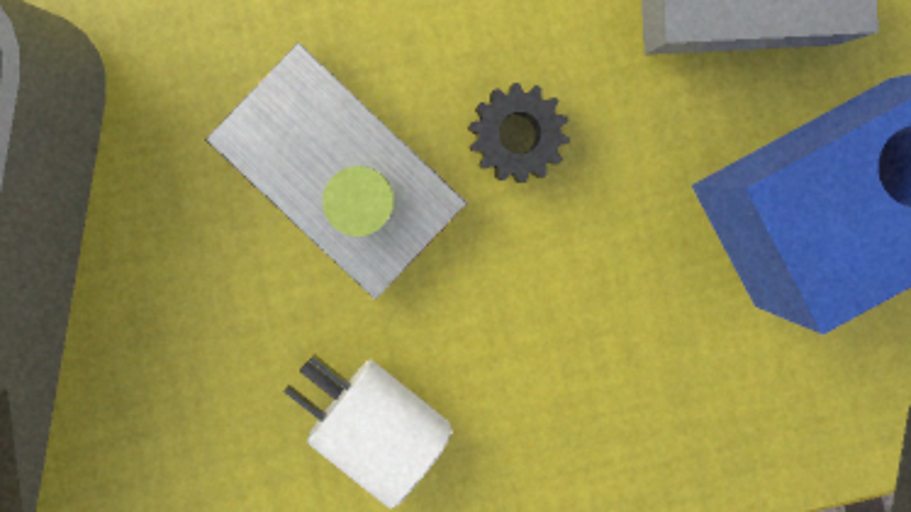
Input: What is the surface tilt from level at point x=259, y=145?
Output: 0°.
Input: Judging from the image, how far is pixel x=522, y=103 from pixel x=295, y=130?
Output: 0.073 m.
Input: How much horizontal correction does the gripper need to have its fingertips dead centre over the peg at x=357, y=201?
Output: 0.035 m.
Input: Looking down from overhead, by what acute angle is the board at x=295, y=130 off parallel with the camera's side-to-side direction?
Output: 44°.
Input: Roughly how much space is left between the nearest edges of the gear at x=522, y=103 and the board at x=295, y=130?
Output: 0.012 m.
